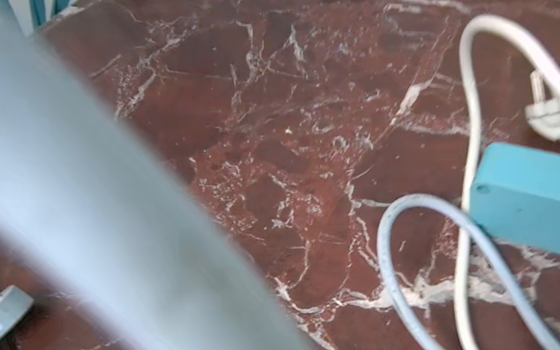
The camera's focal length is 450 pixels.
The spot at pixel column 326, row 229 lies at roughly 0.315 metres from the camera.
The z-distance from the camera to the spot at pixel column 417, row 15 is 0.424 metres.
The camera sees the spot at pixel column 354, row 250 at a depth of 0.297 metres.
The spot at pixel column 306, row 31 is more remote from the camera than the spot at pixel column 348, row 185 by 0.131 metres.
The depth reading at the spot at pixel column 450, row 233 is 0.280 metres.
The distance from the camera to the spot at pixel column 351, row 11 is 0.459 metres.
